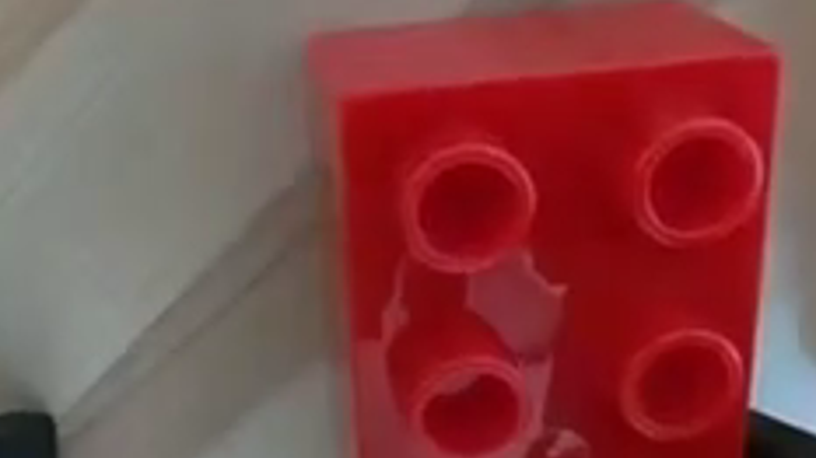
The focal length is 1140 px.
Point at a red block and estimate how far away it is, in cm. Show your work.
Position in the image: (555, 382)
Opposite edges: (352, 406), (749, 368)
Apparent span = √((749 − 352)² + (406 − 368)²) = 399 px
Actual span ≈ 3.1 cm
Distance = focal length × actual span ÷ apparent span = 1140 × 3.1 ÷ 399 = 8.9 cm
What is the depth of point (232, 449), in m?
0.122
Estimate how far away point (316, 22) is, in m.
0.103
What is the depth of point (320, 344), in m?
0.116
